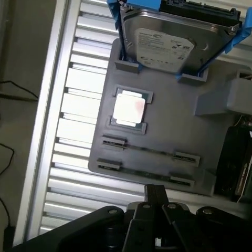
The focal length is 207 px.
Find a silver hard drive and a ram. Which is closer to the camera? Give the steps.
Silver hard drive: at (173, 44), depth ≈ 21.0 cm
Ram: at (142, 174), depth ≈ 31.5 cm
Depths: 21.0 < 31.5
Closer: silver hard drive
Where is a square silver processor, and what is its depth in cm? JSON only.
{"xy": [129, 109], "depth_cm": 30.1}
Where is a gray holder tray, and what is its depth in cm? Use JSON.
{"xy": [181, 116], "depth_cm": 31.4}
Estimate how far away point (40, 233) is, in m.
0.330
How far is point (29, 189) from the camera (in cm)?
32.4
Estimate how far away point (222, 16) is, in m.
0.164
